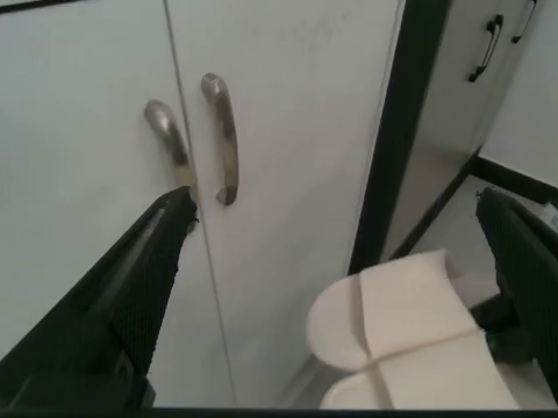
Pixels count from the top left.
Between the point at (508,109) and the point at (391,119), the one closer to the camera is the point at (391,119).
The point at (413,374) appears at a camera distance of 278 millimetres.
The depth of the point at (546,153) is 966 millimetres.
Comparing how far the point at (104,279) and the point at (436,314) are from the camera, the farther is the point at (436,314).
